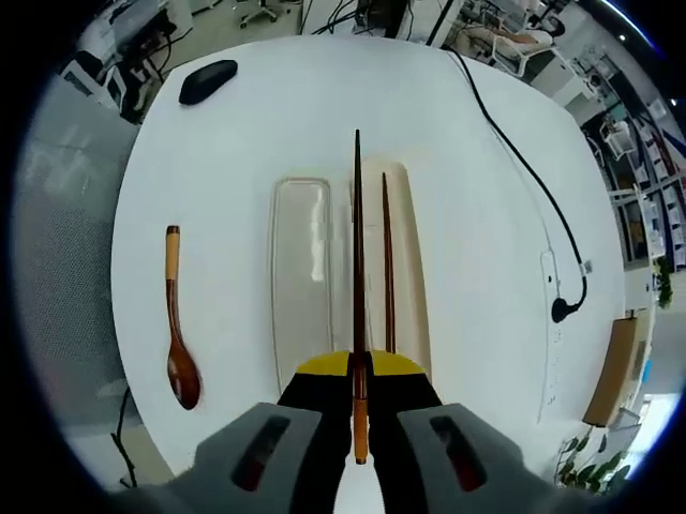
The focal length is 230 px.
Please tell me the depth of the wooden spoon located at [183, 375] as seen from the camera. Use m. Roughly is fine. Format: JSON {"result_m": 0.15}
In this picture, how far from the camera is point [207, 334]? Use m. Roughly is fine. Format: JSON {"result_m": 0.17}
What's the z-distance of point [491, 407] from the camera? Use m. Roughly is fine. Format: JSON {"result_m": 0.20}
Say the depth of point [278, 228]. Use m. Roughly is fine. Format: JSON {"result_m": 0.20}
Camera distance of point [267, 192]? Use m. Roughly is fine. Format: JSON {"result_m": 0.21}
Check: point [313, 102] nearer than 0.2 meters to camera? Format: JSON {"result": false}
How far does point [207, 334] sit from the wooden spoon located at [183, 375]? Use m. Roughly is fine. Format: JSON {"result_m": 0.05}
